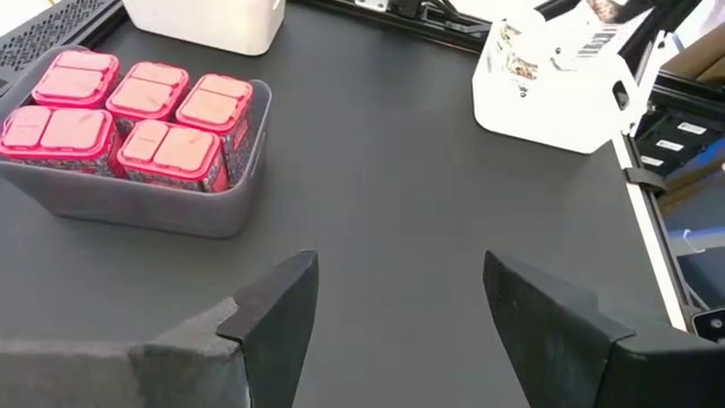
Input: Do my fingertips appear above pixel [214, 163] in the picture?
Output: No.
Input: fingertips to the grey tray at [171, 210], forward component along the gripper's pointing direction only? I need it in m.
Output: 0.179 metres or so.
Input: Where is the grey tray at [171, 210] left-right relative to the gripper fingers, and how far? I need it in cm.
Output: Approximately 16.7 centimetres to the left.
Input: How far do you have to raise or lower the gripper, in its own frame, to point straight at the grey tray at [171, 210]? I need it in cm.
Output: You'd move 4.7 centimetres down.
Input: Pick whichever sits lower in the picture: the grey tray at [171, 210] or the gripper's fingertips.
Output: The gripper's fingertips are lower in the picture.
